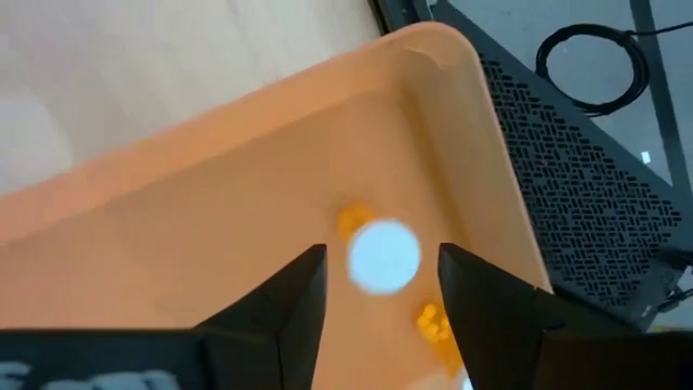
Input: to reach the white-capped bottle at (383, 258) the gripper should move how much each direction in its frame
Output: right 0.3 cm, down 1.0 cm, forward 1.6 cm
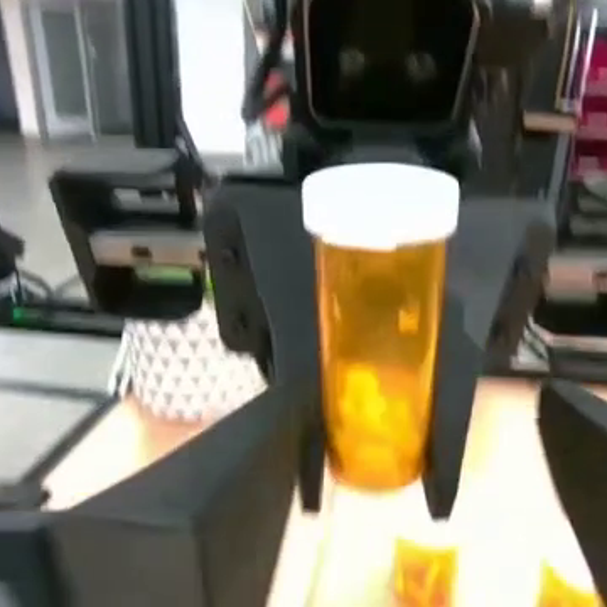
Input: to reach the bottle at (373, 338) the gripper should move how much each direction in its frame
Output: left 0.9 cm, up 1.7 cm, back 0.8 cm
